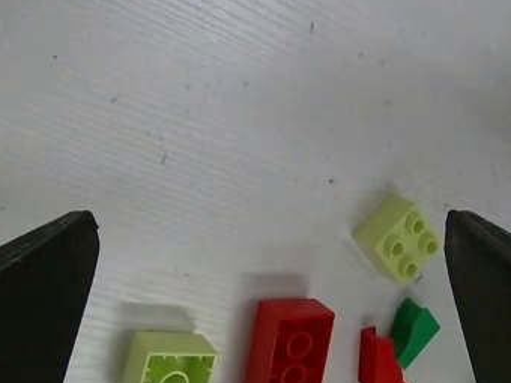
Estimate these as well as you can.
If a scanner swept across the photo starting from its right edge, which would it reach first, the yellow-green lego at (170, 365) or the red lego at (293, 328)?

the red lego

Looking from the camera, where would a wedge on the yellow-green lego at (170, 365) stop it from drifting sideways into the red lego at (293, 328), left or right?

right

